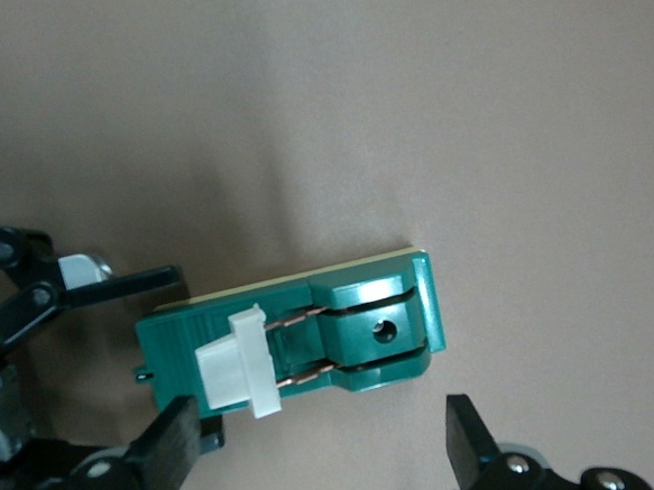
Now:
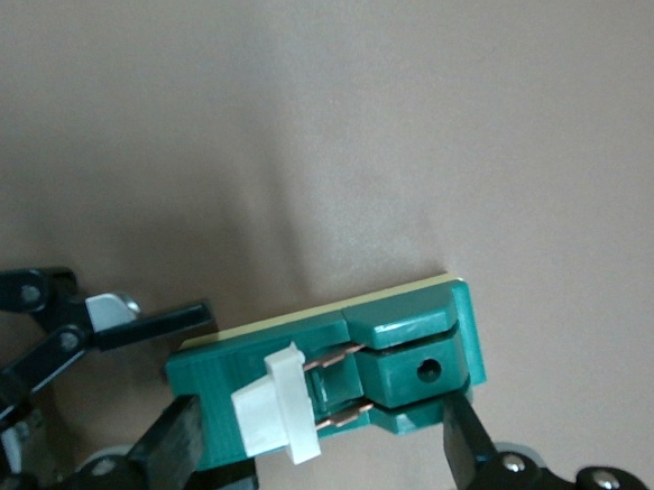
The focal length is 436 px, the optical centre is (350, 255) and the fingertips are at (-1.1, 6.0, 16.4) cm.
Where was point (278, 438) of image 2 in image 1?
[240, 394]
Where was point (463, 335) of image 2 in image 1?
[424, 303]
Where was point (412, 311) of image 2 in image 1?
[371, 275]
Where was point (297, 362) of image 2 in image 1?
[259, 320]
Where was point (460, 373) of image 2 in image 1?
[416, 336]
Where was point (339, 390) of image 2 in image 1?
[302, 352]
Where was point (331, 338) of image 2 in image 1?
[294, 301]
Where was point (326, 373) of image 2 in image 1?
[289, 334]
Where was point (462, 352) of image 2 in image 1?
[421, 318]
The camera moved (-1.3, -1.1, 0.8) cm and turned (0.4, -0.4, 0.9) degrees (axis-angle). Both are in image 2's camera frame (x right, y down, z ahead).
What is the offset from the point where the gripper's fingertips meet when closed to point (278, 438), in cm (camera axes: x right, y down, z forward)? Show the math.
In image 1: (240, 394)
Lens distortion: small
With the camera's turn undone = (240, 394) rotated by (-0.4, 0.4, -0.9) degrees = (245, 399)
Disparity in y = 399 - 438 = -39 px
Pixels from centre = 399 - 255 = 144 px
Depth = (focal length * move down - pixels from centre * move ahead) / disparity = (436 * (-1.1) - 144 * 0.8) / (-39) = (-479.6 - 115.2) / (-39) = -594.8 / (-39) = 15.3 cm
Right of the camera = (x - centre x) * depth / focal length = (278 - 350) * 15.3 / 436 = -2.5 cm
Down from the camera = (y - centre y) * depth / focal length = (438 - 255) * 15.3 / 436 = 6.4 cm
From the fingertips = (right, down, depth) - fingertips = (-2.5, 6.4, 15.3) - (-1.1, 6.0, 16.4) = (-1.4, 0.4, -1.1) cm
Between the fingers? yes
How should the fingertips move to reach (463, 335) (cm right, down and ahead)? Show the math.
In image 1: (424, 303)
Lens distortion: small
With the camera's turn undone = (424, 303) rotated by (-0.4, 0.4, -0.9) degrees = (428, 305)
Disparity in x = 428 - 463 = -35 px
Pixels from centre = 428 - 350 = 78 px
Depth = (focal length * move right - pixels from centre * move ahead) / disparity = (436 * (-1.3) - 78 * 0.8) / (-35) = (-566.8 - 62.4) / (-35) = -629.2 / (-35) = 18.0 cm
Right of the camera = (x - centre x) * depth / focal length = (463 - 350) * 18.0 / 436 = 4.7 cm
Down from the camera = (y - centre y) * depth / focal length = (335 - 255) * 18.0 / 436 = 3.3 cm
From the fingertips = (right, down, depth) - fingertips = (4.7, 3.3, 18.0) - (-1.1, 6.0, 16.4) = (5.8, -2.7, 1.6) cm
Between the fingers? no
